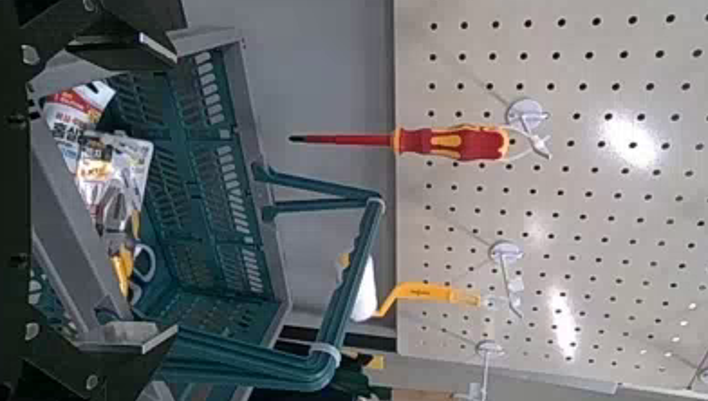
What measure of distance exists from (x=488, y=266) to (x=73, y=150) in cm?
45.4

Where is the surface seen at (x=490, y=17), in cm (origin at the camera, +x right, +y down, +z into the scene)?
(12.9, -17.4, 36.6)

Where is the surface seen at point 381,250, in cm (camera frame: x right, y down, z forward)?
(4.0, 7.1, 56.1)

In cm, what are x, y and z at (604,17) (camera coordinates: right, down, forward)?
(22.4, -16.5, 34.5)

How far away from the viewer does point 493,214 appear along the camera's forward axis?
462 mm

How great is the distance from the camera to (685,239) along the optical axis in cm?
42.4

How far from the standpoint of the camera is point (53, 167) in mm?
169

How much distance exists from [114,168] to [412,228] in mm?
329

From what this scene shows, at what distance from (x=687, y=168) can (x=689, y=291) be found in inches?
6.51

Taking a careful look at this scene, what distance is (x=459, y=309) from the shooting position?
54.3 centimetres

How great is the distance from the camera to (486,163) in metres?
0.435

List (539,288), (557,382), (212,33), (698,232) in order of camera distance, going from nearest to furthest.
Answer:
(212,33) → (698,232) → (539,288) → (557,382)

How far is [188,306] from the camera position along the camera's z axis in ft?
1.506

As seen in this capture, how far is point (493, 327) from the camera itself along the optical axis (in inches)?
21.46

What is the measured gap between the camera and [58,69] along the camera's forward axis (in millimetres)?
167

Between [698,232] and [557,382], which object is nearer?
[698,232]

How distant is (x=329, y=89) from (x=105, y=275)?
1.111 feet

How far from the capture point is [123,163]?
1.166ft

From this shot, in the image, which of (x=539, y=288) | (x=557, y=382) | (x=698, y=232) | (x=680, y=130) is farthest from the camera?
(x=557, y=382)

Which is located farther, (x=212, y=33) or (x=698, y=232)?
(x=698, y=232)

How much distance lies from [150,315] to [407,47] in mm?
409

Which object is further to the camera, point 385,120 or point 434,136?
point 385,120

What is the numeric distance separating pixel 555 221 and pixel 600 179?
0.066 m
